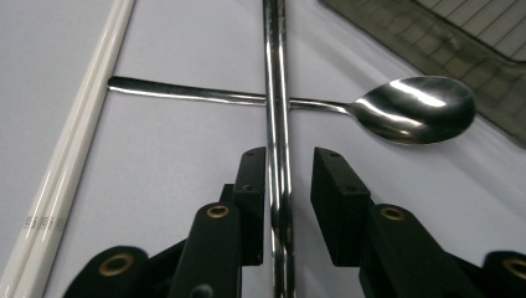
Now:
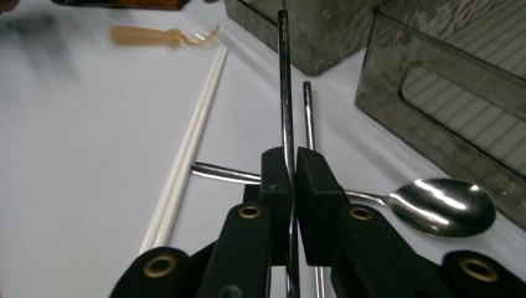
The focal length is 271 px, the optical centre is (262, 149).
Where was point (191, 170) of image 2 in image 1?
[108, 87]
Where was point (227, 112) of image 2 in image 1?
[156, 13]
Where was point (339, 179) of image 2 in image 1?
[295, 87]
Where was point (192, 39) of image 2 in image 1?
out of view
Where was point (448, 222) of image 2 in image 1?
[421, 126]
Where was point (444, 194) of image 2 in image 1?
[419, 94]
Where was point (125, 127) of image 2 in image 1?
[16, 37]
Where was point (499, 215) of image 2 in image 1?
[475, 118]
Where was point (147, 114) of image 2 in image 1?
[46, 20]
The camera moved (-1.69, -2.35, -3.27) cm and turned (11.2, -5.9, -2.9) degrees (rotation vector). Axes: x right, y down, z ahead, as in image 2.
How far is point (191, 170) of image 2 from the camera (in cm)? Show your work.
Match in image 1: (108, 87)
Lens distortion: small
Without the rotation = (108, 87) rotated by (-11.2, 5.9, 2.9) degrees = (148, 136)
Parallax in x = 148 - 191 = -43 px
Pixels from centre = 148 - 262 = -114 px
Depth = (focal length * move right - pixels from centre * move ahead) / parallax = (271 * (-1.69) - (-114) * (-3.27)) / (-43) = (-457.99 - 372.78) / (-43) = -830.77 / (-43) = 19.3 cm
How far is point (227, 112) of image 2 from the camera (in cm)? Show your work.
Match in image 1: (156, 13)
Lens distortion: small
Without the rotation = (156, 13) rotated by (-11.2, 5.9, 2.9) degrees = (198, 73)
Parallax in y = 73 - 112 = -39 px
Pixels from centre = 73 - 149 = -76 px
Depth = (focal length * move down - pixels from centre * move ahead) / parallax = (271 * (-2.35) - (-76) * (-3.27)) / (-39) = (-636.85 - 248.52) / (-39) = -885.37 / (-39) = 22.7 cm
